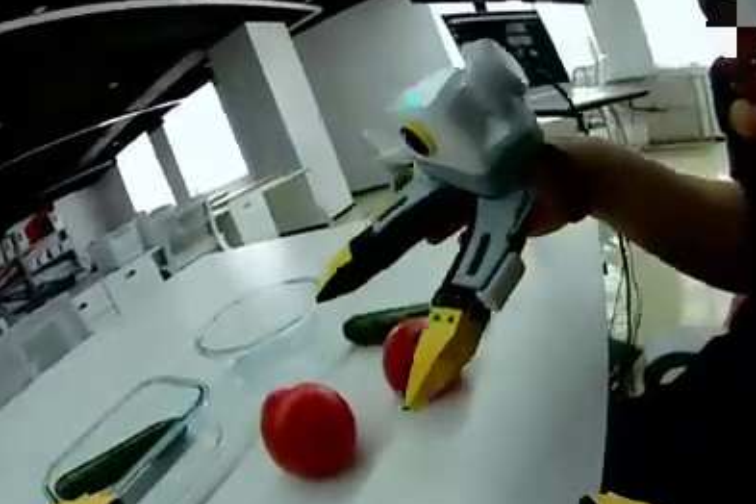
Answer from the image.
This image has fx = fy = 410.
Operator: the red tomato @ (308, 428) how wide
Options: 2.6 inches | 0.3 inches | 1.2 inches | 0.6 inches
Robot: 2.6 inches
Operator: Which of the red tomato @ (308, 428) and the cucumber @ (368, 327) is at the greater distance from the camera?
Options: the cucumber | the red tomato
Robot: the cucumber
